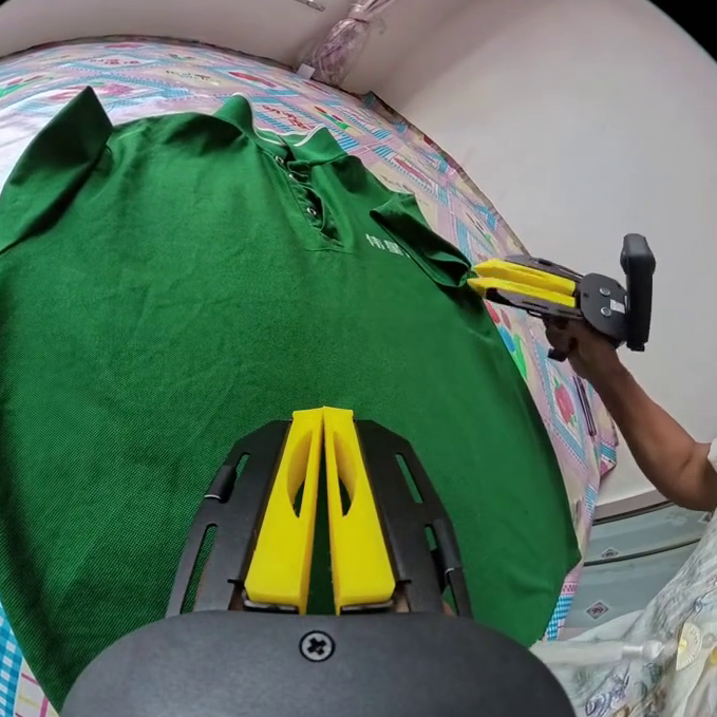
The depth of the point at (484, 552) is 213 mm.
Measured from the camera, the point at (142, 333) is 144 mm away.
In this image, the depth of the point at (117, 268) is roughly 151 mm.
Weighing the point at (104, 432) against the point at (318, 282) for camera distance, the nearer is the point at (104, 432).
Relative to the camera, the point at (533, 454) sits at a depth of 348 mm.
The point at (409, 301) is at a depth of 324 mm.
